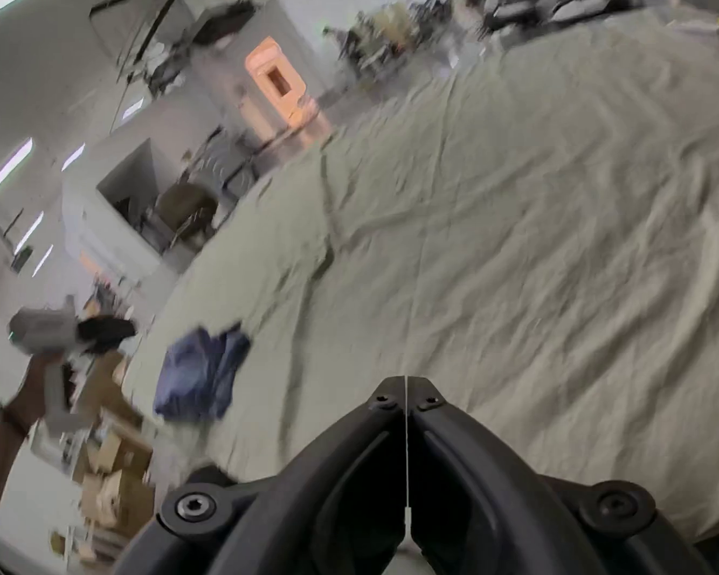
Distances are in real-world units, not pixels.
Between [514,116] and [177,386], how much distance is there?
720 mm

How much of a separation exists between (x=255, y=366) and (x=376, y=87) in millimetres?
5465

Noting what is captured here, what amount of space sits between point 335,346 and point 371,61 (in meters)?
6.01

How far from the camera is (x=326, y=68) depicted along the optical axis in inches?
233.77

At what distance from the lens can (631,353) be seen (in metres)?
0.15

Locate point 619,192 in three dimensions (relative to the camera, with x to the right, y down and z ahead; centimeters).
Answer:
(26.1, -9.0, 22.1)

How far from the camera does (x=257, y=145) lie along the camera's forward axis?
7.29m

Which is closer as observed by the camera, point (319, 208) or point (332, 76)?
point (319, 208)

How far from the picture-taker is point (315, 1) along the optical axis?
4.99 m

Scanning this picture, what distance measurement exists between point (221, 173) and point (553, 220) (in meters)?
2.94

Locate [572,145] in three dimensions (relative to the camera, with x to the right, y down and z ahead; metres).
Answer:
(0.271, -0.180, 0.298)

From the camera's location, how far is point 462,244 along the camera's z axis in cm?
32.4

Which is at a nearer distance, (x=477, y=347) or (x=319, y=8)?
(x=477, y=347)

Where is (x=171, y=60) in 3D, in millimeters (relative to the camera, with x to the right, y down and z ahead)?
(-5007, -5310, 5302)

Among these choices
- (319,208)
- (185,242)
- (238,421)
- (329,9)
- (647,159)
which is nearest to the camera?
(647,159)

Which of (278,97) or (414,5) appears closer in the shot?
(414,5)

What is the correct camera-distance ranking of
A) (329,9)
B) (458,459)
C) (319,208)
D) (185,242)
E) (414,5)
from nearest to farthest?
(458,459)
(319,208)
(185,242)
(414,5)
(329,9)

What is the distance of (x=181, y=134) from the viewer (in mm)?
6274

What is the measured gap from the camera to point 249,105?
22.312 feet

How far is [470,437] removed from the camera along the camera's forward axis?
7.1cm

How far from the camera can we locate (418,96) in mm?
801

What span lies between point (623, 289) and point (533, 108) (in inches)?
15.40

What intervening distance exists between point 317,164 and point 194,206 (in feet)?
4.10
